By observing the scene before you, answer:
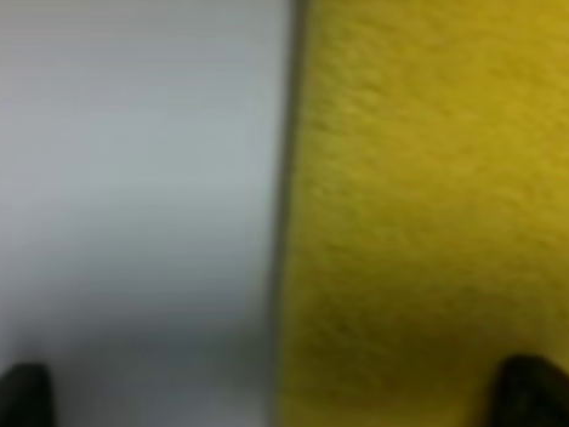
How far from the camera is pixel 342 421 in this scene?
123 millimetres

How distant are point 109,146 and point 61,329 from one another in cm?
3.1

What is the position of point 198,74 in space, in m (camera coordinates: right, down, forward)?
(-0.012, -0.019, 0.103)

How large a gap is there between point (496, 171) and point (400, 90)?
0.019 m

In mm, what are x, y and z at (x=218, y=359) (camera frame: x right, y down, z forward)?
(-11, 24, 119)

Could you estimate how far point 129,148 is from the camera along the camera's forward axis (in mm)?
106

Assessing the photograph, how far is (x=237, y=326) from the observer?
11.7 cm

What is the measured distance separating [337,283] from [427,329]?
0.053 ft

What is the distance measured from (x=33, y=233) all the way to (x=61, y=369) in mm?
24

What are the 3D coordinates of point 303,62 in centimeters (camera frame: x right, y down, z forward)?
(0.3, -2.1, 10.4)

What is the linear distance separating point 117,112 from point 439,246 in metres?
0.052

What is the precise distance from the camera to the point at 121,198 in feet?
0.357

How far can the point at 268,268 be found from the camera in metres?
0.115

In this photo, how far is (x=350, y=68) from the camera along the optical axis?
0.104 meters

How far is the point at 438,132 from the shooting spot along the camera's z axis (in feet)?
0.356

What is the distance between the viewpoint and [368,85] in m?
0.105

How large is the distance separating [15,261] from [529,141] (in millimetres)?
78

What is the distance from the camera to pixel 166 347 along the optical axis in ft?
0.385
